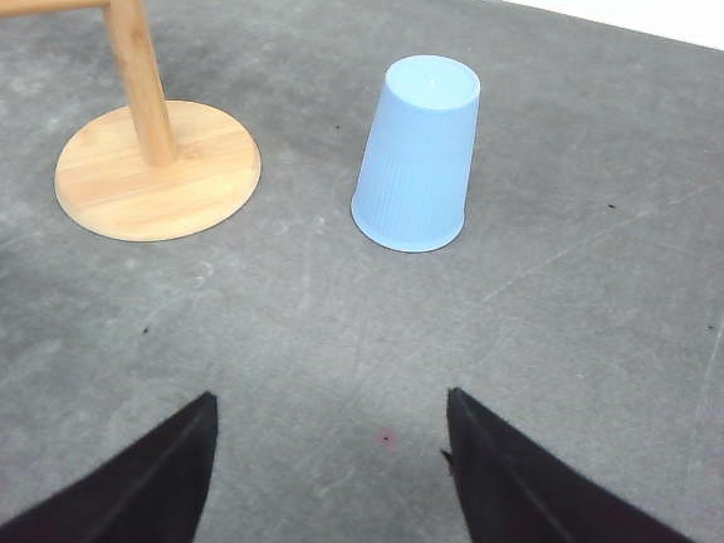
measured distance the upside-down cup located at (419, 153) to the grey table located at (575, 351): 6.1 inches
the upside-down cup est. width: 2.7 inches
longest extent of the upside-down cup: 5.0 inches
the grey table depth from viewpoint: 13.8 inches
